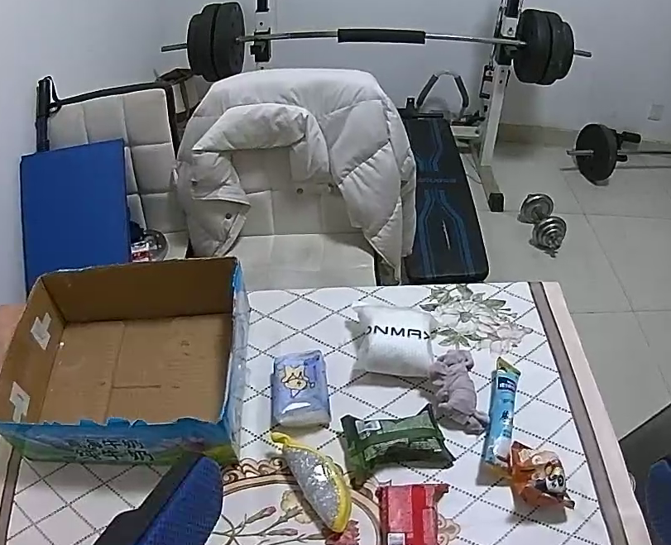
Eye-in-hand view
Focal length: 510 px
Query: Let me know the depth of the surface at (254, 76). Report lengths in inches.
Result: 44.2 in
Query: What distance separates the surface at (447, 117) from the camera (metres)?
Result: 2.299 m
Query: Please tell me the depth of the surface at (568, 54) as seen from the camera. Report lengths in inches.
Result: 66.0 in
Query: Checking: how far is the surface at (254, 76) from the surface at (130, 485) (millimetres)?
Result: 907 mm
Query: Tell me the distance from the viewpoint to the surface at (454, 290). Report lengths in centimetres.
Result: 76.8 cm
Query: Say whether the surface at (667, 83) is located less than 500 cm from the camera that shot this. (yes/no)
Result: Yes
